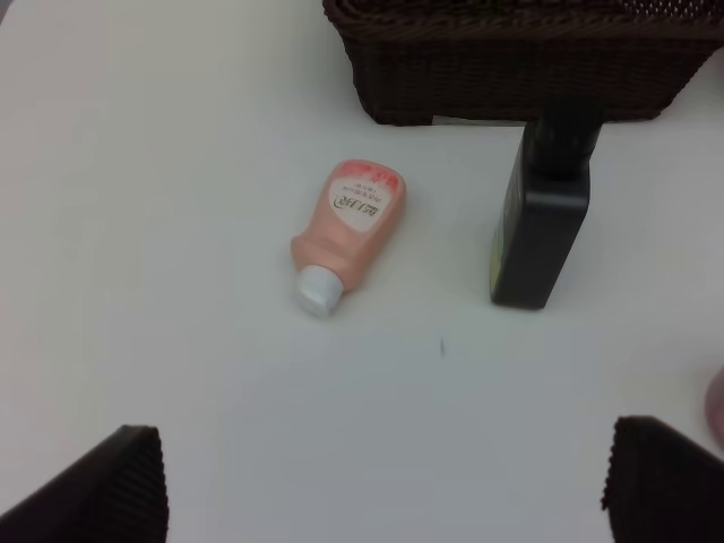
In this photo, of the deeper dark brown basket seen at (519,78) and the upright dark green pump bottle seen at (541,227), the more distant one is the deeper dark brown basket.
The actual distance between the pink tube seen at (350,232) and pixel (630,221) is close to 8 in.
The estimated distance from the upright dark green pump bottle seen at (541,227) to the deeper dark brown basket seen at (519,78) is 7 in.
